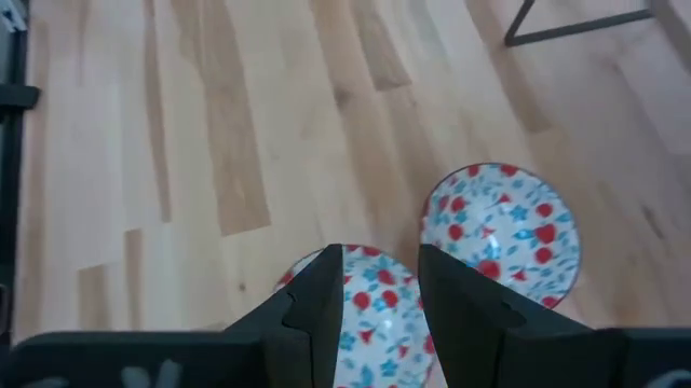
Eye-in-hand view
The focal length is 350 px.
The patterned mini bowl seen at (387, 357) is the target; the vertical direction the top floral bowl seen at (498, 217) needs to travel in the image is down.
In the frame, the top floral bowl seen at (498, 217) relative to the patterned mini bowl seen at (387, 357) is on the right.
